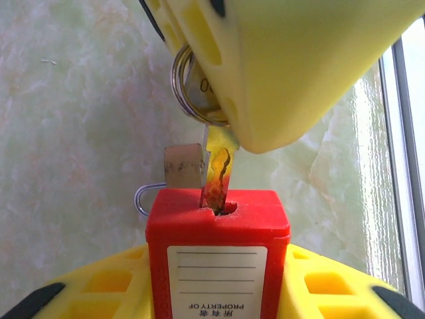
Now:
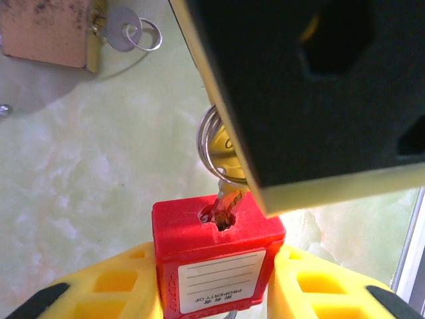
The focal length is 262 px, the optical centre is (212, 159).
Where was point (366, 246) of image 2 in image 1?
[374, 245]
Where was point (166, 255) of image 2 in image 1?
moved
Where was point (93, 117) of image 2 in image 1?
hidden
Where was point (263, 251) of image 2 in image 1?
moved
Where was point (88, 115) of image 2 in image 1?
hidden
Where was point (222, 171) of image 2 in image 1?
moved
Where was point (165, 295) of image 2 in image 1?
on the gripper
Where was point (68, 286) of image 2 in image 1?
on the gripper
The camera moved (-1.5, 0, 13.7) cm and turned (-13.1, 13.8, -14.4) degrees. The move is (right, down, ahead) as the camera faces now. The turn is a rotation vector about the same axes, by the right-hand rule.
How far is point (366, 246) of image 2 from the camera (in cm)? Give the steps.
Same point in image 1: (374, 245)
Lens distortion: small
Without the rotation = (374, 245) rotated by (13.1, -13.8, 14.4) degrees = (276, 202)
Parallax in x = 276 - 366 = -90 px
Pixels from centre = 276 - 212 = 64 px
Depth = (focal length * move right - pixels from centre * move ahead) / parallax = (262 * (-1.5) - 64 * 13.7) / (-90) = (-393 - 876.8) / (-90) = -1269.8 / (-90) = 14.1 cm
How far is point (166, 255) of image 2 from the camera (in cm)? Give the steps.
Same point in image 1: it moved, so can't triangulate
Estimated depth ~ 6.6 cm
